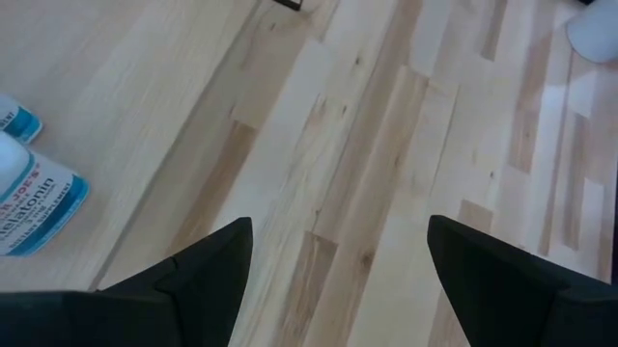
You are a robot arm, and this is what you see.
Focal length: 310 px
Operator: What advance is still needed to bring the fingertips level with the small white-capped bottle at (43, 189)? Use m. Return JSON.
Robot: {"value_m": 0.031}
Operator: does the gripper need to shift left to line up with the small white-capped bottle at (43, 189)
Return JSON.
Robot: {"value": true}
